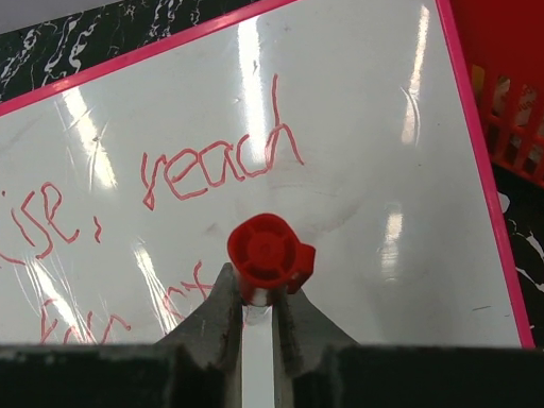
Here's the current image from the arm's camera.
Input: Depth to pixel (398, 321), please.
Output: 21.1 cm, roughly.
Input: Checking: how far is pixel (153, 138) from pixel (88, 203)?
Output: The distance is about 5.3 cm.
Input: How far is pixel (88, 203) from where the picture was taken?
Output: The camera is 23.1 cm from pixel (88, 203).
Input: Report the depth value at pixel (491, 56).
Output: It's about 22.5 cm away.
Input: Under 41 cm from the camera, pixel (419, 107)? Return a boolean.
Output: True
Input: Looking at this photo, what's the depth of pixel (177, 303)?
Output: 22.9 cm.
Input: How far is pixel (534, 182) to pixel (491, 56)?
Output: I get 11.4 cm.
